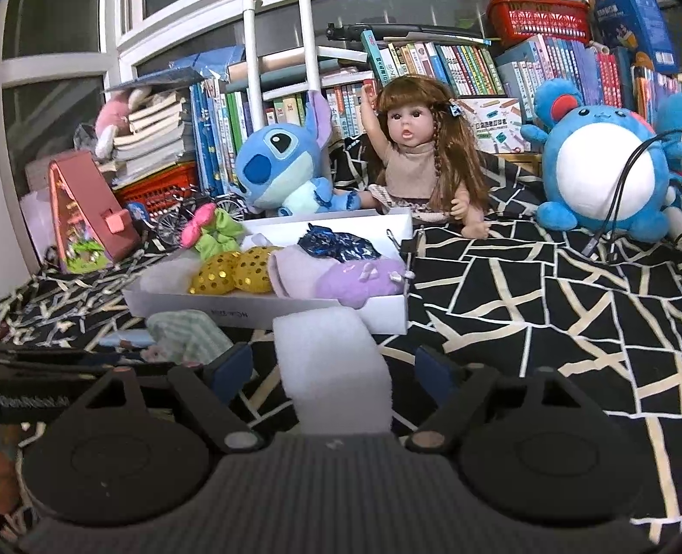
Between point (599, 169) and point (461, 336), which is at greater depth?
Point (599, 169).
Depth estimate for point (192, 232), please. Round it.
40 centimetres.
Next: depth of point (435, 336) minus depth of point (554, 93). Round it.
-11 centimetres.
